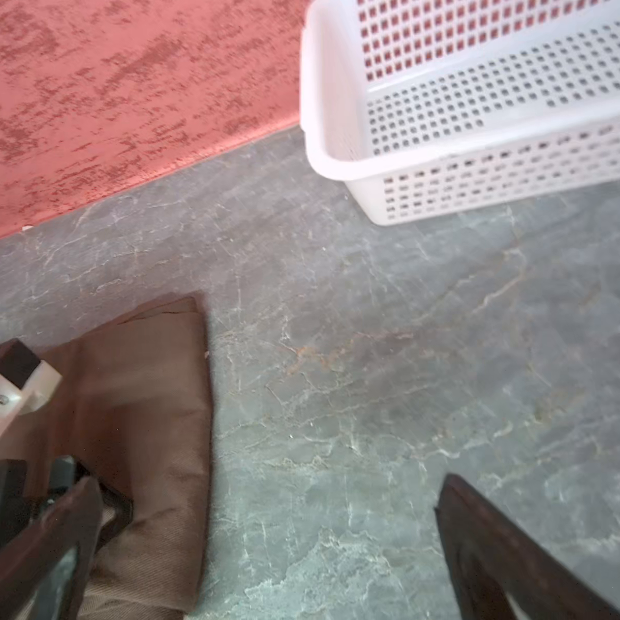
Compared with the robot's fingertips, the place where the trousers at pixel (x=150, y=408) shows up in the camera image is higher.
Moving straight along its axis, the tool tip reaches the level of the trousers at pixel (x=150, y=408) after 18.8 cm.
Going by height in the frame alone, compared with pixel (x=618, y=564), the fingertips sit higher.
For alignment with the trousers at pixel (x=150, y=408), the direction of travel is left.
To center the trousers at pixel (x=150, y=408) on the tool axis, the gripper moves 10.3 cm to the left and 14.2 cm down.
